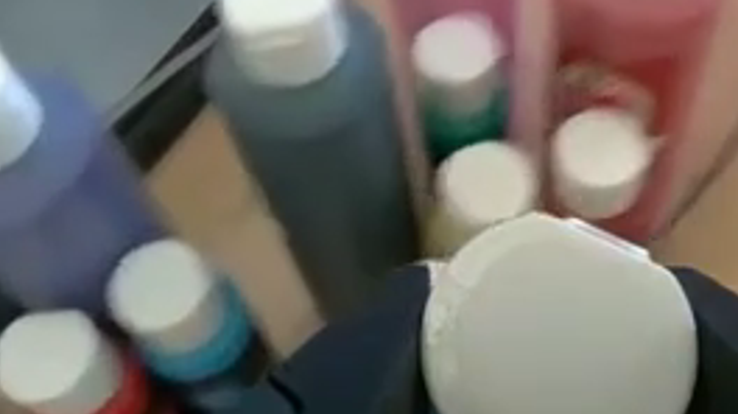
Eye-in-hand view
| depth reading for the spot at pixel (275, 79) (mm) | 230 |
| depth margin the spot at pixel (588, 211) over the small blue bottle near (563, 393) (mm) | 183 |
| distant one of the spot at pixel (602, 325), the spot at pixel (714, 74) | spot at pixel (714, 74) |
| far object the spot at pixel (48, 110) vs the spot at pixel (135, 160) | spot at pixel (135, 160) |
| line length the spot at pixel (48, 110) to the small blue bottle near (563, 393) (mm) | 188 |
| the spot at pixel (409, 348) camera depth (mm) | 84 |
